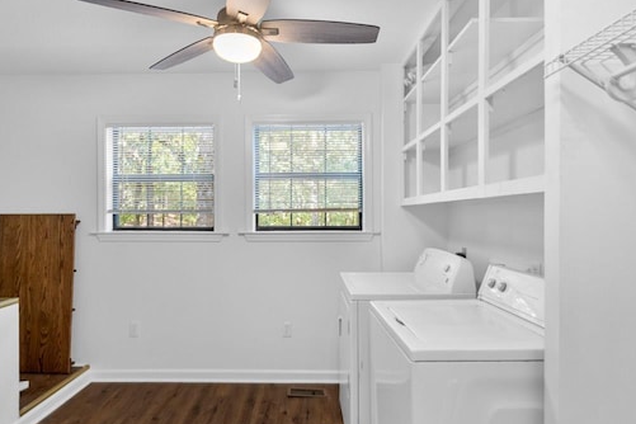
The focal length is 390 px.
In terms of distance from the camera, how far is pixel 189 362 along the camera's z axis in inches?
118

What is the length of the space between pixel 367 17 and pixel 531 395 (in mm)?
2009

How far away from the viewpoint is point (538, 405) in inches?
47.4

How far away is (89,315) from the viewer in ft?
9.67

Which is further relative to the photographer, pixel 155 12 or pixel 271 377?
pixel 271 377

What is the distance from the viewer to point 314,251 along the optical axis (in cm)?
310

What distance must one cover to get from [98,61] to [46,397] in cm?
237

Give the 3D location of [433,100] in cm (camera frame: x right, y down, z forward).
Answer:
(76, -73, 270)

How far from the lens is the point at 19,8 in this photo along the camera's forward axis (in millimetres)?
2024

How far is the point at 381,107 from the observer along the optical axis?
305 cm

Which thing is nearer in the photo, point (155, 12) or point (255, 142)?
point (155, 12)

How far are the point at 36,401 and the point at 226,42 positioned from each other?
2501mm

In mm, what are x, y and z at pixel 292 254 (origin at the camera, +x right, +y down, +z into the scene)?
(-209, 341, 3085)

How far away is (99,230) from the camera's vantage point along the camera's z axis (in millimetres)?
2966

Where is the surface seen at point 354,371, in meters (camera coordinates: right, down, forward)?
(0.19, 0.83, 2.04)

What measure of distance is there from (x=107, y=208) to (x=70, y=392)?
140cm

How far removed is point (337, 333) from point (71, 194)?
2.38 meters

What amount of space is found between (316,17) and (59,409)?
119 inches

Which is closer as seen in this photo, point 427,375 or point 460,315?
point 427,375

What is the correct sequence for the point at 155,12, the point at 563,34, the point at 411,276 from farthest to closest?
the point at 411,276 → the point at 155,12 → the point at 563,34

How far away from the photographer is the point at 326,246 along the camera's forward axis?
10.2ft

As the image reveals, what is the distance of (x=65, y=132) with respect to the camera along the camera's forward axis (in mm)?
2986

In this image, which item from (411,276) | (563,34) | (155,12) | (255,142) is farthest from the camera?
(255,142)
